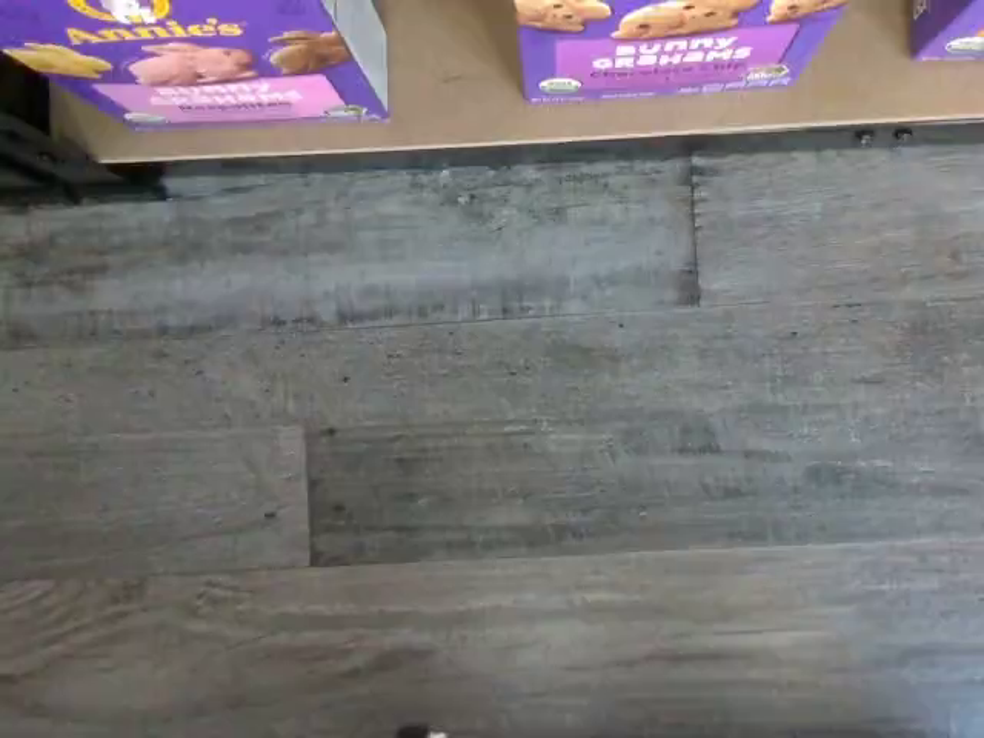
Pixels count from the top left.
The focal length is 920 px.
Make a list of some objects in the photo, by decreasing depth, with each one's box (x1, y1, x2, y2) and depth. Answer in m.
1. brown shelf: [52, 0, 984, 163], 0.493 m
2. purple cracker box: [515, 0, 847, 103], 0.416 m
3. purple cracker box: [0, 0, 387, 129], 0.388 m

